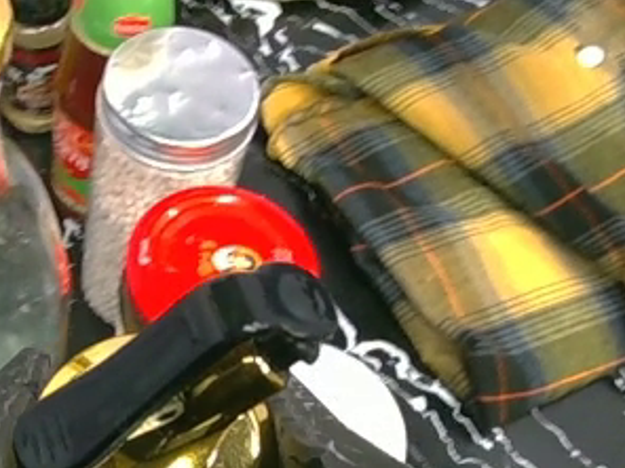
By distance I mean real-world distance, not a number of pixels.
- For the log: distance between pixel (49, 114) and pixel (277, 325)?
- Just about 37.6 cm.
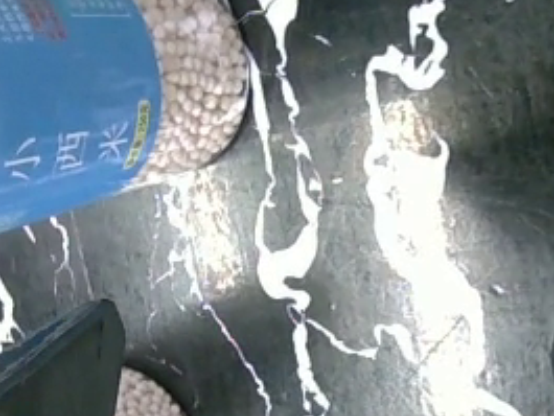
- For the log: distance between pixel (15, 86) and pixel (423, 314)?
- Just about 11.6 cm.
